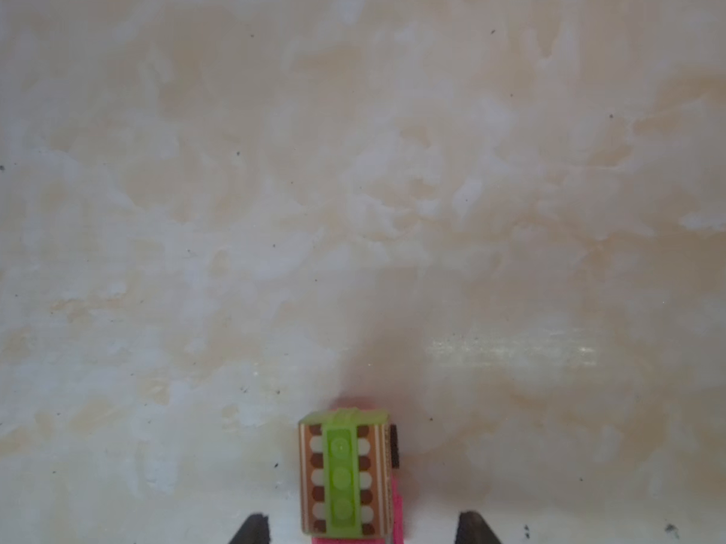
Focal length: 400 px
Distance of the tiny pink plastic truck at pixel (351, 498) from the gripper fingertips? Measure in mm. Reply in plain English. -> The gap between the jaw tips and the tiny pink plastic truck at pixel (351, 498) is about 16 mm.
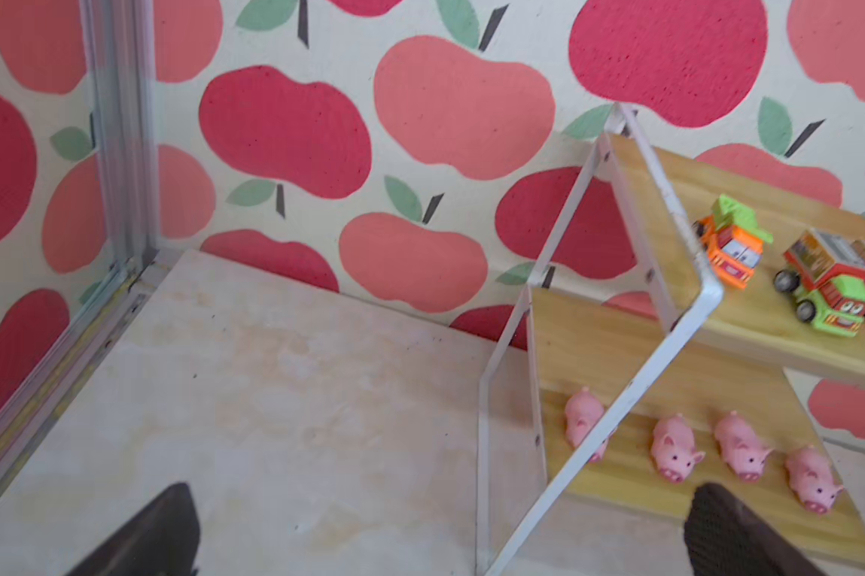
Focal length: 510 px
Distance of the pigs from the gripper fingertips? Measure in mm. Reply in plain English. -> The gap between the jaw tips and the pigs is about 365 mm.
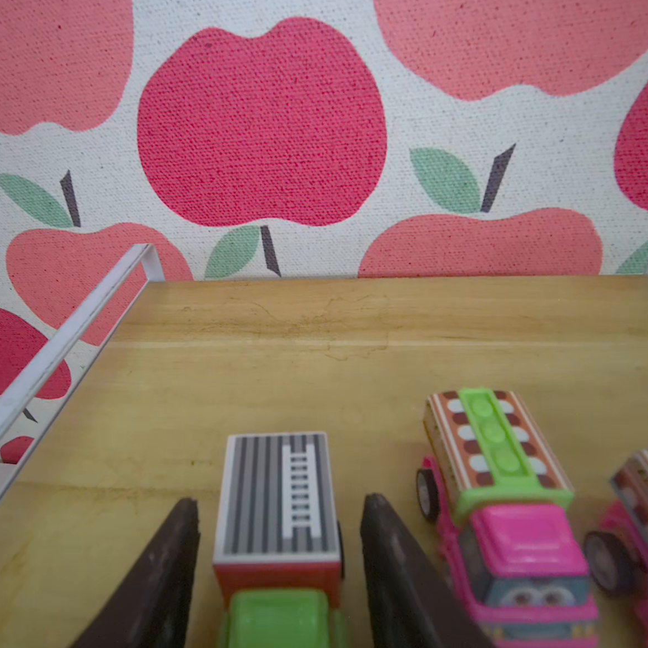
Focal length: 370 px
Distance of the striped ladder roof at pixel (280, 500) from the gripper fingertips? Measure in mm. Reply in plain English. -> The gap between the jaw tips and the striped ladder roof at pixel (280, 500) is about 14 mm.
